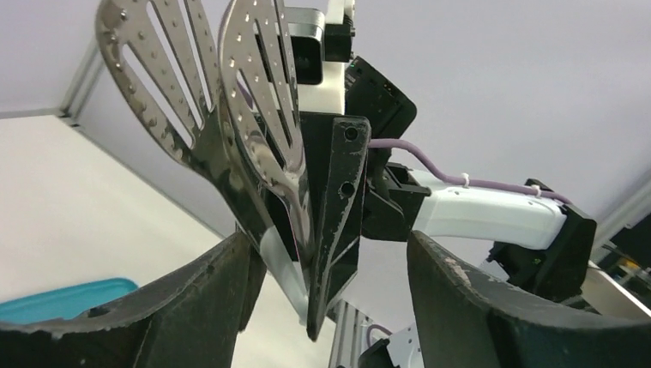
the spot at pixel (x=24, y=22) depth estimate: 60.0 cm
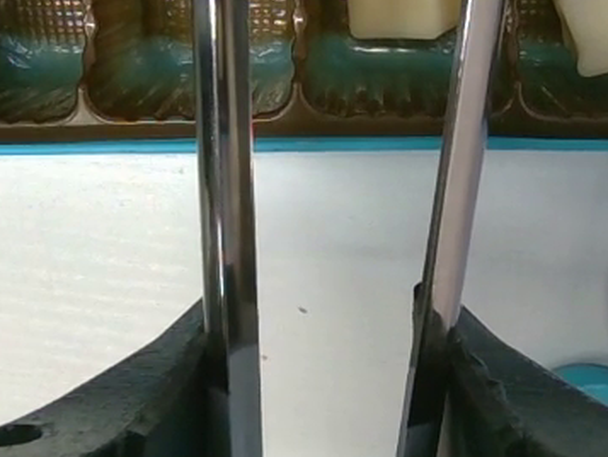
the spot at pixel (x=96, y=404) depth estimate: 8.6 cm
